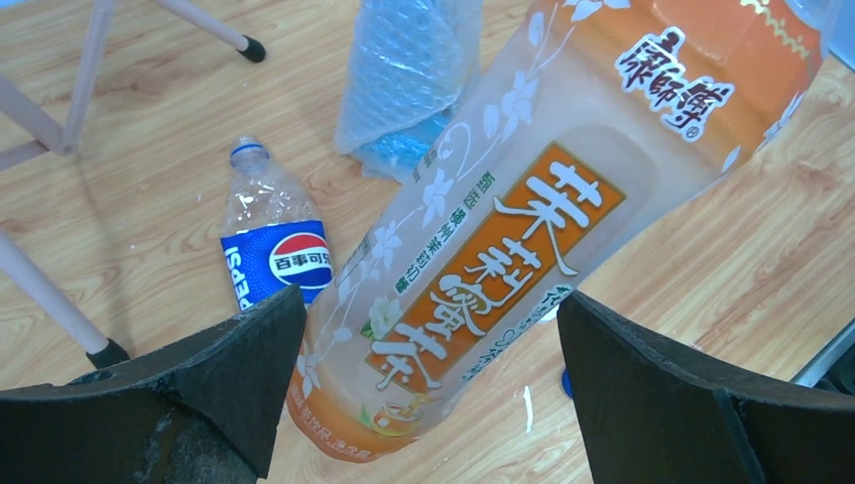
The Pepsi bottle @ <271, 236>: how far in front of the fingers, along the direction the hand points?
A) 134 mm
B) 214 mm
A) 134 mm
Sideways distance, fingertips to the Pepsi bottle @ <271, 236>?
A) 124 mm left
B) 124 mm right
A) 124 mm left
